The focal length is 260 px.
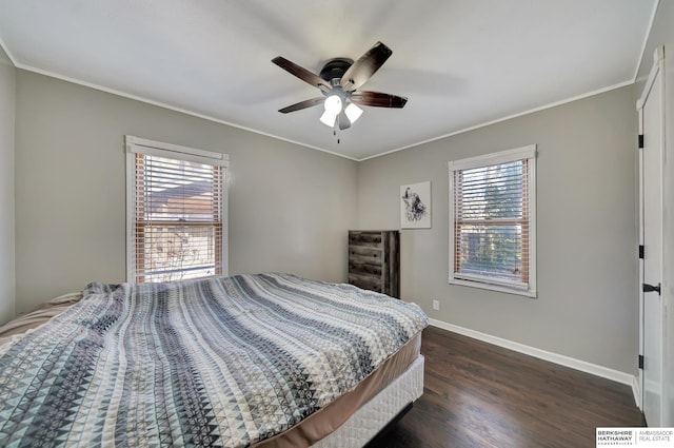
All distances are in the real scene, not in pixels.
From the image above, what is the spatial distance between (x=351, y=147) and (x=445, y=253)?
2.02m

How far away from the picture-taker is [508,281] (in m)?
2.81

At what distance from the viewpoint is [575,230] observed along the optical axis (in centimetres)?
242

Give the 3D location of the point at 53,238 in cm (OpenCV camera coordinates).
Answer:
(-227, 12, 204)

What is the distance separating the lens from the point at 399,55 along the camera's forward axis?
179cm

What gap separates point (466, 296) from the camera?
317 cm

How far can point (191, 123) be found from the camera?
2.73 m

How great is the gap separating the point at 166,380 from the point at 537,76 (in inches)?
121

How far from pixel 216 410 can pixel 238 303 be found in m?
1.37

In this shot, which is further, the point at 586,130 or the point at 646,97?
the point at 586,130

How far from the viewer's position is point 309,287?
250 centimetres

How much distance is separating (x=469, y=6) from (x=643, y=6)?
0.95 m

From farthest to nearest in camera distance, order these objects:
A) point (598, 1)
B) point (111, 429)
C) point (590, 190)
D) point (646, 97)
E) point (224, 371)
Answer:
point (590, 190)
point (646, 97)
point (598, 1)
point (224, 371)
point (111, 429)

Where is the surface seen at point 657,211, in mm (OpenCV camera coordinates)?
(1863, -73, 1485)

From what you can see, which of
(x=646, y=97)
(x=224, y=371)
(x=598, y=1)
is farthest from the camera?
(x=646, y=97)

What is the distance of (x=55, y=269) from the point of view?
2057mm

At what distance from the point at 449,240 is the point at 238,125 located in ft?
9.78

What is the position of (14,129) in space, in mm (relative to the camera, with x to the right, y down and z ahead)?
(-2397, -704, 1899)

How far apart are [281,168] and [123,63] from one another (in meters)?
1.82

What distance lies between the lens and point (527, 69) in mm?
1958

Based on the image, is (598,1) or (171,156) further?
(171,156)

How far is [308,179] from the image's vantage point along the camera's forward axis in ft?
12.3
